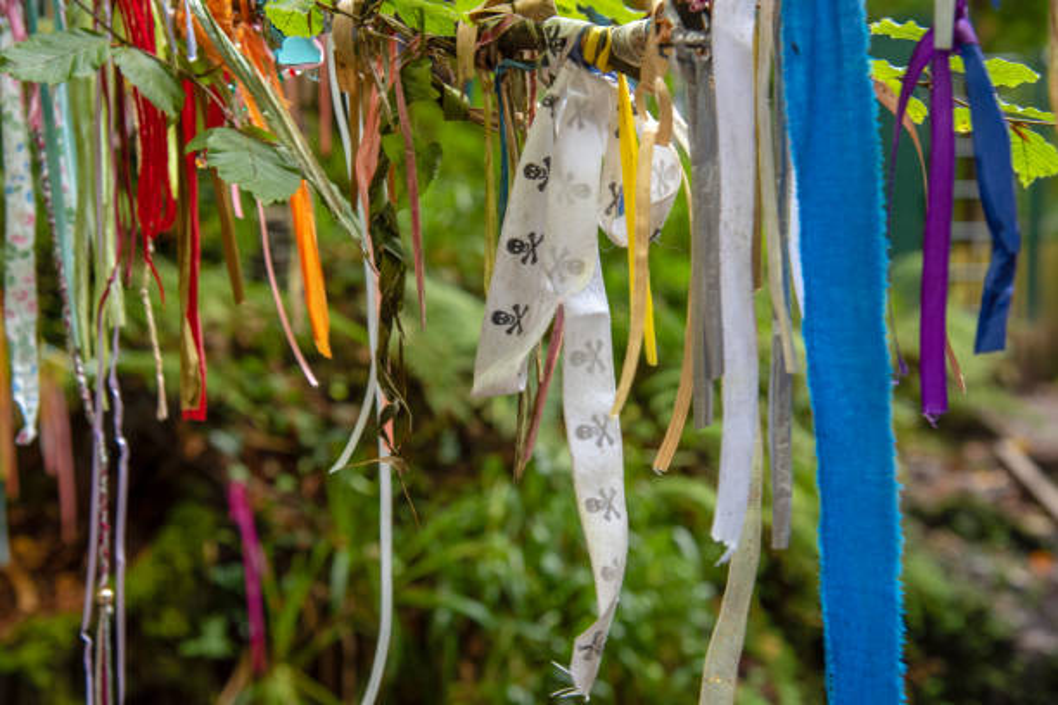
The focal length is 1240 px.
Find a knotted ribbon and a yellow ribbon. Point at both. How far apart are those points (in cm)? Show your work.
Knotted ribbon: pixel (573, 280), depth: about 69.1 cm
Yellow ribbon: pixel (631, 213), depth: about 68.5 cm
Gap in the image plane: about 4.9 cm
Depth gap = 69.1 - 68.5 = 0.6 cm
Straight-line distance = sqrt(gap in the image plane^2 + depth gap^2) = sqrt(4.9^2 + 0.6^2) = 4.9 cm
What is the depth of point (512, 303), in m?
0.704
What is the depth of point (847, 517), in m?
0.575
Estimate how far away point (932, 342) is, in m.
0.597
